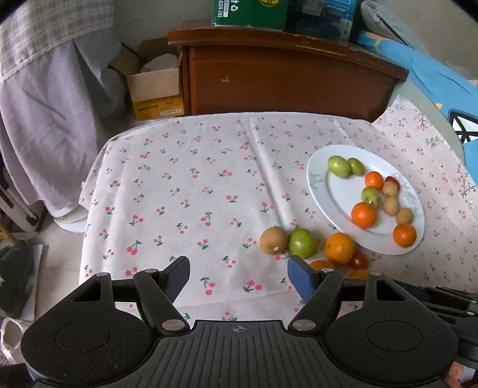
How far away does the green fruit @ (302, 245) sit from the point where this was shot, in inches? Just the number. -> 8.2
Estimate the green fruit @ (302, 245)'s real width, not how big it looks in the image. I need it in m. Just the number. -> 0.027
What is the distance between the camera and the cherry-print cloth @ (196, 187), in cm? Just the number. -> 27.5
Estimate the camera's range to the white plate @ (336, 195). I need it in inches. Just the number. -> 10.9
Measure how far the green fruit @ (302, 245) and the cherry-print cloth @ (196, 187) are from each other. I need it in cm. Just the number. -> 14.6
